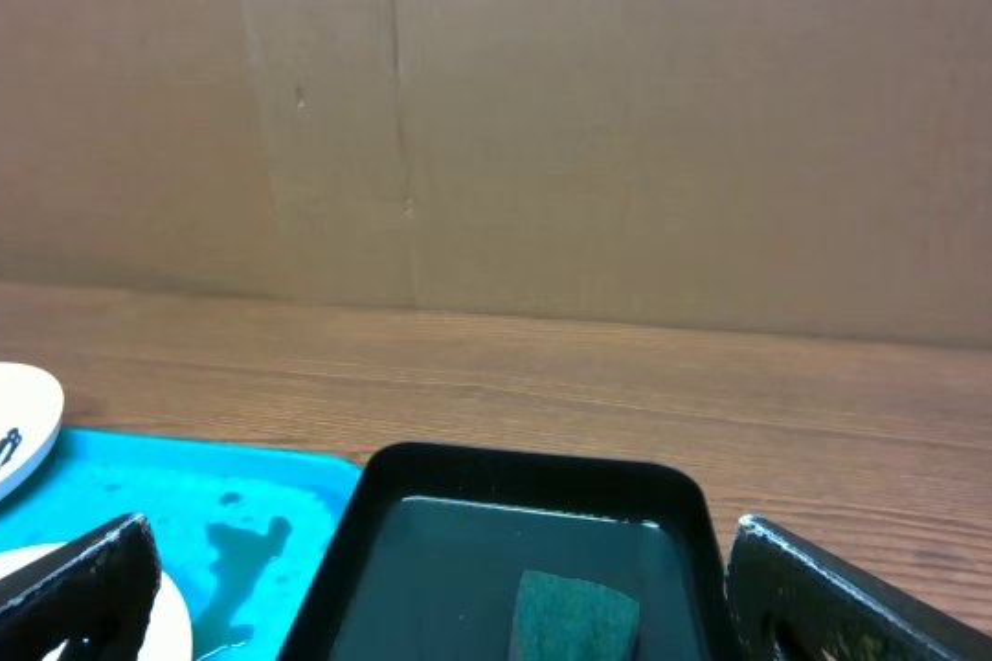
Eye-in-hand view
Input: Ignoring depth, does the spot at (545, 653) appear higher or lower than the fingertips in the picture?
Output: Lower
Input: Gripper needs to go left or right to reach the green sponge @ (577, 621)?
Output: Right
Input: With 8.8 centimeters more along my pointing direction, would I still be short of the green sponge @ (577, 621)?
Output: Yes
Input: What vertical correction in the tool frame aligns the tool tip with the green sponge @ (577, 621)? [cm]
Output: 15.6 centimeters down
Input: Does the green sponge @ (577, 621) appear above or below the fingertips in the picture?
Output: Below
